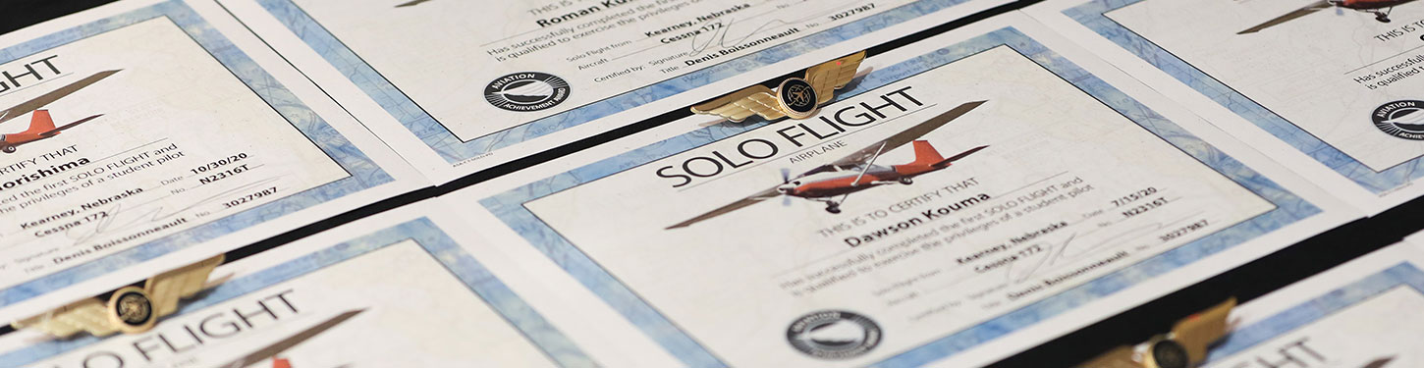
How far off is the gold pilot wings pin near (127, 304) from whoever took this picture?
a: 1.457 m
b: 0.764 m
b

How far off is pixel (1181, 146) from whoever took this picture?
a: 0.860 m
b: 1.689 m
a

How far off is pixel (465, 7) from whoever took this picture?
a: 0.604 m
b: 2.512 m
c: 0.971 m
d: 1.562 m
c

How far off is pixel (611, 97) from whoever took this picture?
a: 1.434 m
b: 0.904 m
b

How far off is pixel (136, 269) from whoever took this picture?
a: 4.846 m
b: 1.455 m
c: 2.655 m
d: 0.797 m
d

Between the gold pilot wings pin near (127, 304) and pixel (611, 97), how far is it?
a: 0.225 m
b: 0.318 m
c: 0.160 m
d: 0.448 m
a

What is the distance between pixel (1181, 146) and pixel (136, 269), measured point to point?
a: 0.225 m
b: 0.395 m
b

